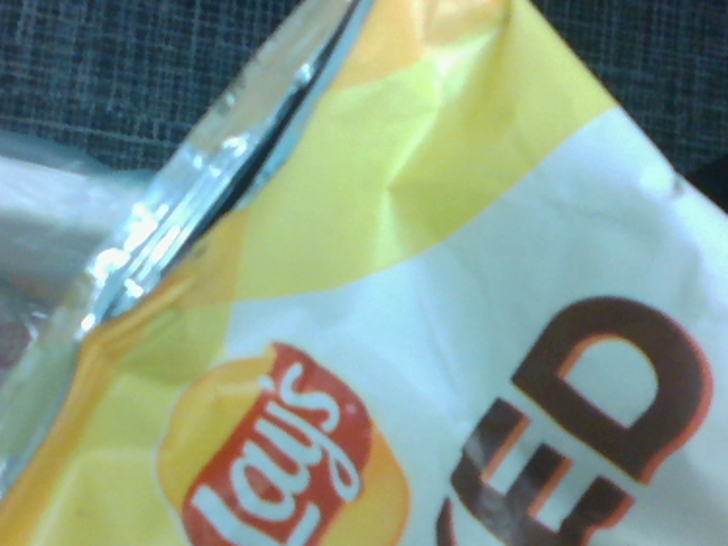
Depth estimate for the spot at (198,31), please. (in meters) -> Roughly 0.295m.
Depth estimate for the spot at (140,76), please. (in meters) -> Roughly 0.289m.
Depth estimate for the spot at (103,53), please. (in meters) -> Roughly 0.288m.
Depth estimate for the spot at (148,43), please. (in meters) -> Roughly 0.291m.
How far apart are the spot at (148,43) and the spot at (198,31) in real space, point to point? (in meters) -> About 0.013m, straight-line.
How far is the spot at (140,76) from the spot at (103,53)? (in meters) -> It comes to 0.010m.
